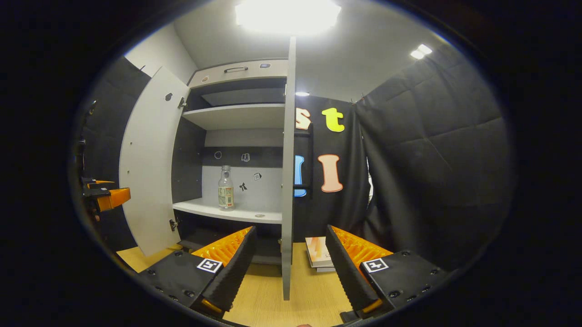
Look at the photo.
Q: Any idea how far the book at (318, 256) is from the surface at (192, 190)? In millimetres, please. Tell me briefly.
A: It's about 715 millimeters.
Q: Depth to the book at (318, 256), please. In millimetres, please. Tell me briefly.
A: Roughly 513 millimeters from the viewpoint.
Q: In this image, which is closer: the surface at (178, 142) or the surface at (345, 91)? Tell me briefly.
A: The surface at (178, 142), it seems.
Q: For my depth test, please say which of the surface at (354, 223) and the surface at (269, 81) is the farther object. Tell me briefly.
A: The surface at (354, 223) lies farther out.
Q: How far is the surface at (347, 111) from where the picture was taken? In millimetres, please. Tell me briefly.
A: That's 1122 millimeters.
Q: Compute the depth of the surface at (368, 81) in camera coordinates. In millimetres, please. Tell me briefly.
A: 1043 millimeters from the camera.
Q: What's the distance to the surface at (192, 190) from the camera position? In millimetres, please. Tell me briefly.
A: It's roughly 613 millimeters from the lens.
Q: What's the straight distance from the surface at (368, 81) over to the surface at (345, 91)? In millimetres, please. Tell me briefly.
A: Around 291 millimeters, point to point.
